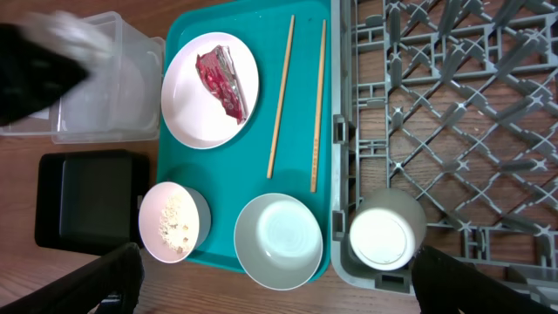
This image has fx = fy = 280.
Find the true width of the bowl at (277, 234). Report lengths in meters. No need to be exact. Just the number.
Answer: 0.11
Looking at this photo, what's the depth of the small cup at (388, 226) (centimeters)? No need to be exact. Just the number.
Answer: 24
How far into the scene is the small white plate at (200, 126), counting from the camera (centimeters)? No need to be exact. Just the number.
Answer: 46
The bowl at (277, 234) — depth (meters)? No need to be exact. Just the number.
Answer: 0.40
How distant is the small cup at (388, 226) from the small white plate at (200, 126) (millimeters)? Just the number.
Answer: 331
